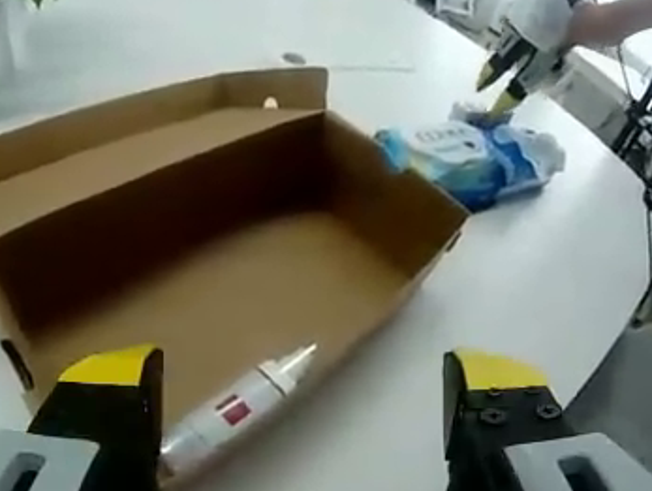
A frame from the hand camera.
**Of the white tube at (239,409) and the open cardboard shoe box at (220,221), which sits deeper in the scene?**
The open cardboard shoe box.

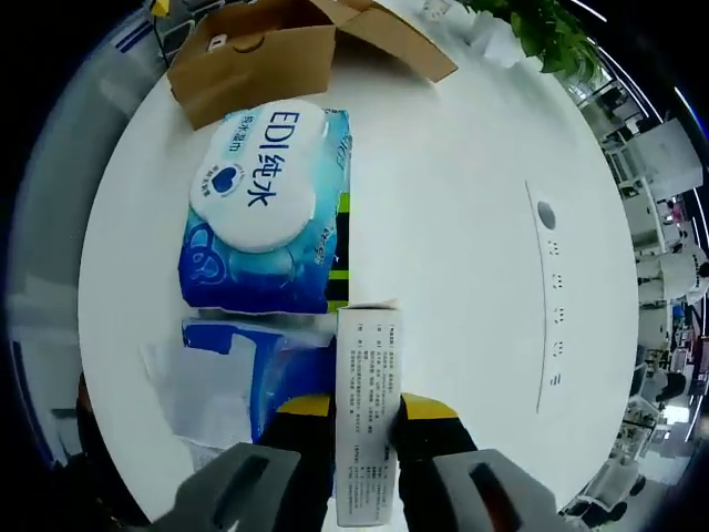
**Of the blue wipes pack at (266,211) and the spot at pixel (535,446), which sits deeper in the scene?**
The spot at pixel (535,446).

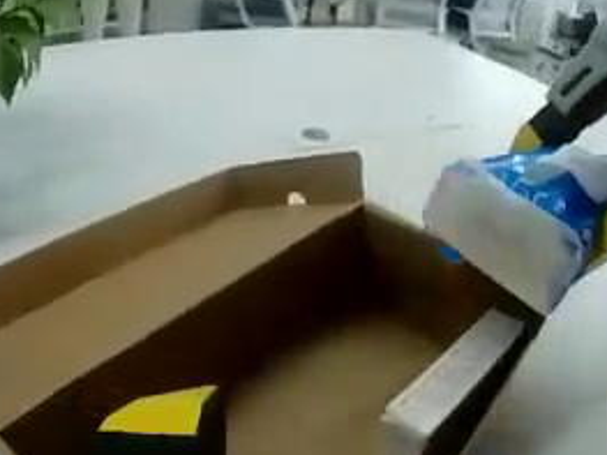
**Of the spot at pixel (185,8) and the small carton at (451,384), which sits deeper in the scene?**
The spot at pixel (185,8).

